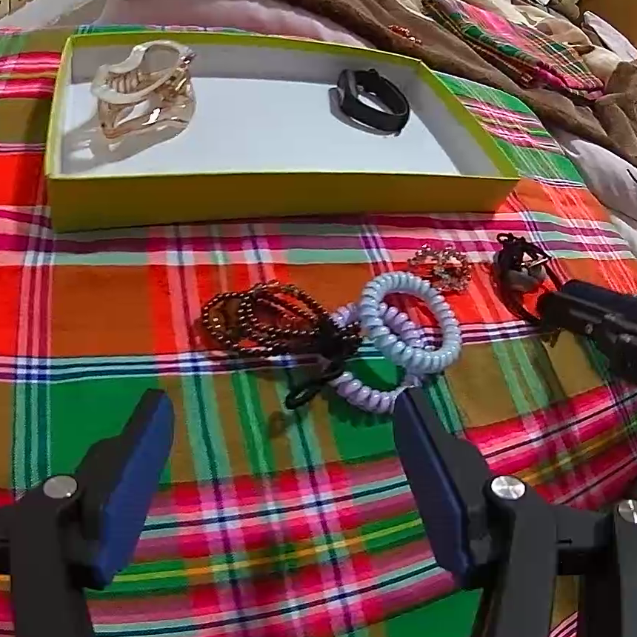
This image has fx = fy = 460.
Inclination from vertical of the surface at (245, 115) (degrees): 89 degrees
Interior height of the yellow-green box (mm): 30 mm
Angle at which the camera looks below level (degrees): 53 degrees
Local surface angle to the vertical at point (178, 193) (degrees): 1 degree
